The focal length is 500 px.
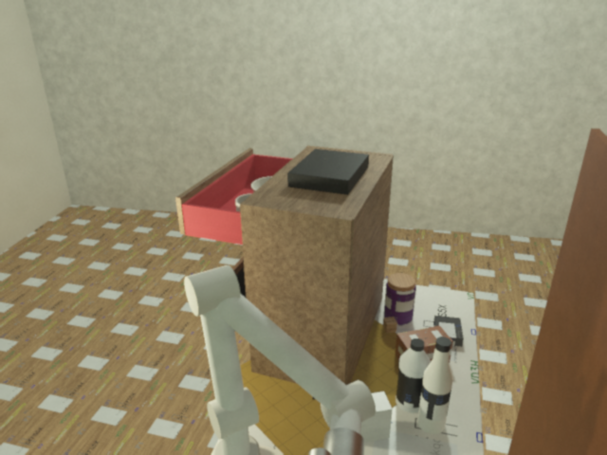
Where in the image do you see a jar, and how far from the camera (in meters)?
(400, 298), 1.380 meters

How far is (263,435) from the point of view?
108.8cm

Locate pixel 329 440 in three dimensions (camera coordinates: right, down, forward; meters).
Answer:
(0.045, 0.363, 0.853)

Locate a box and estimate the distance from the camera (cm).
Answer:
(450, 328), 137.0 cm

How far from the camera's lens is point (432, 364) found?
3.390 feet

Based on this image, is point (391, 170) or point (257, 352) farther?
point (391, 170)

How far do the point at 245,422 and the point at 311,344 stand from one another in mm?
267

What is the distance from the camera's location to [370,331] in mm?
1404

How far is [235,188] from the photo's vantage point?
1.371 metres

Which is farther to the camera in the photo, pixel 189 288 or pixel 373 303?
pixel 373 303

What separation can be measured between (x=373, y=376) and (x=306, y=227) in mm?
465

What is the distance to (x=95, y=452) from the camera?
2.059 metres

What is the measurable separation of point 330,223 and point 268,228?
140mm

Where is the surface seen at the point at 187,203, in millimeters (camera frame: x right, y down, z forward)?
(-267, -56, 1148)

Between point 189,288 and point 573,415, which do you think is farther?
point 573,415

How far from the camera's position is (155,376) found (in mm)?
2449

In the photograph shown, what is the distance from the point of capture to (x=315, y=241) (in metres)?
1.030

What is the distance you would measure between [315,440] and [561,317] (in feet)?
2.521

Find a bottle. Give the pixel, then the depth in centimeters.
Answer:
(436,390), 103.3 centimeters

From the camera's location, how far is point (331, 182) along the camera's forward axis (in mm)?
1096
